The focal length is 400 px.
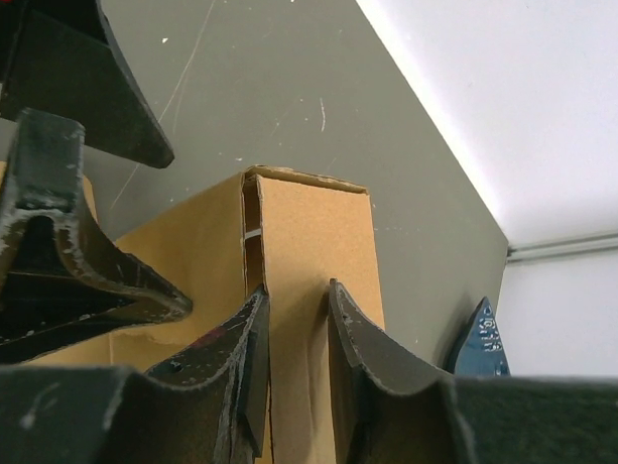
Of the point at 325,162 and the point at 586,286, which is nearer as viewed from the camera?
the point at 325,162

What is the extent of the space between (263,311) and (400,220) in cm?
41.2

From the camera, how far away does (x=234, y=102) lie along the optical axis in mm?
363

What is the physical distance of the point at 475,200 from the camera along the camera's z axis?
66.7cm

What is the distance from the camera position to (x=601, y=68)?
49.8 cm

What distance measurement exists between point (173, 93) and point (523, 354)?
2.020 ft

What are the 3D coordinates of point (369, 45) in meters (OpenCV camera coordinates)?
(0.082, -0.252, 0.535)

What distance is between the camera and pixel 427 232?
54.4 cm

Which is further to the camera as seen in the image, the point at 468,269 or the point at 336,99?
the point at 468,269

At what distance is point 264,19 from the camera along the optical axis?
41.0cm

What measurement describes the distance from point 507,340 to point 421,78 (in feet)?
1.46

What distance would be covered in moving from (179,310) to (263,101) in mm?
275

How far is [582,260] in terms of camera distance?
26.67 inches

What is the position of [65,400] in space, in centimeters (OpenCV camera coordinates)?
(-2.0, 1.4, 3.1)

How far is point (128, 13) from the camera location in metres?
0.31

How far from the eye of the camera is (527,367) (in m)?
0.59

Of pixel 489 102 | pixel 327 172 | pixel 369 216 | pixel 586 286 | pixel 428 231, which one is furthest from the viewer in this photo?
pixel 586 286

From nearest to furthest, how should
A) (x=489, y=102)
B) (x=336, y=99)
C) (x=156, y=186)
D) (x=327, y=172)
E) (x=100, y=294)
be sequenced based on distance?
1. (x=100, y=294)
2. (x=156, y=186)
3. (x=327, y=172)
4. (x=336, y=99)
5. (x=489, y=102)

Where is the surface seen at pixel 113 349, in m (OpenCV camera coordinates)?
(-0.122, 0.073, 0.244)

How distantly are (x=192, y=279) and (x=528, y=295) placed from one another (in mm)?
690

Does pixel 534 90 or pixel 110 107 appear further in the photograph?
pixel 534 90

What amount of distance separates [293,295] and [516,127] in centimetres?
58.9

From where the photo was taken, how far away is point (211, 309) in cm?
16.0
